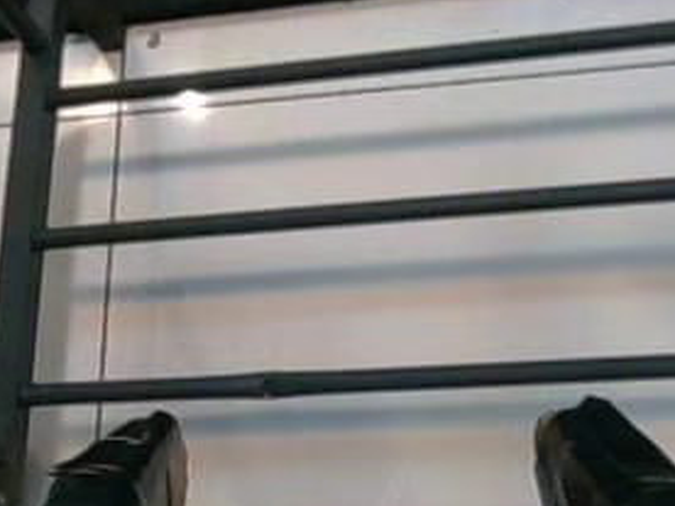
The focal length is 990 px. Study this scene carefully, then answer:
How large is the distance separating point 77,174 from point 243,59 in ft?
0.512

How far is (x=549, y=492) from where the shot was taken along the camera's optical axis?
0.339 feet

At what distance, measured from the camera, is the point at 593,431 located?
9.7cm

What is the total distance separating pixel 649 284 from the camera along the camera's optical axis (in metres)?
0.659

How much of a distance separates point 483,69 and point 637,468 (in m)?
0.669

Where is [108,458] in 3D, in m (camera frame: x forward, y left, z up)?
(0.095, 0.022, -0.020)

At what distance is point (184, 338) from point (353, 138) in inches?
7.51

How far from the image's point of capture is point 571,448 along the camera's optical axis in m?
0.096

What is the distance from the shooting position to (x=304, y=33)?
2.536 feet

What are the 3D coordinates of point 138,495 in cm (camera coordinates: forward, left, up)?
(8.4, 1.7, -2.1)

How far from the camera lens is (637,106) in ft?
2.315

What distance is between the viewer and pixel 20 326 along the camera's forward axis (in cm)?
59.0

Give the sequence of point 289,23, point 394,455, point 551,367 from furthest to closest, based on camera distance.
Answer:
point 289,23
point 394,455
point 551,367

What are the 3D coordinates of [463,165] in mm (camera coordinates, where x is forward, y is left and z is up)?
(712, -88, 59)

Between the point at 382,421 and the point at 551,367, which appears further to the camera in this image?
the point at 382,421

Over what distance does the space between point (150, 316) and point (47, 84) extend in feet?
0.584

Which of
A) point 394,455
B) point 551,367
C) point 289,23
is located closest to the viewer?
point 551,367

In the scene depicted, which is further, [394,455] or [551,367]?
[394,455]

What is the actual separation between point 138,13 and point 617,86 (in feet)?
1.208

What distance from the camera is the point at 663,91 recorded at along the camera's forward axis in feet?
2.318

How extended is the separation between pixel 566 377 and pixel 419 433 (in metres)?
0.132

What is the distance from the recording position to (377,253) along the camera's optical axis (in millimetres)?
700

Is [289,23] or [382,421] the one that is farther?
[289,23]
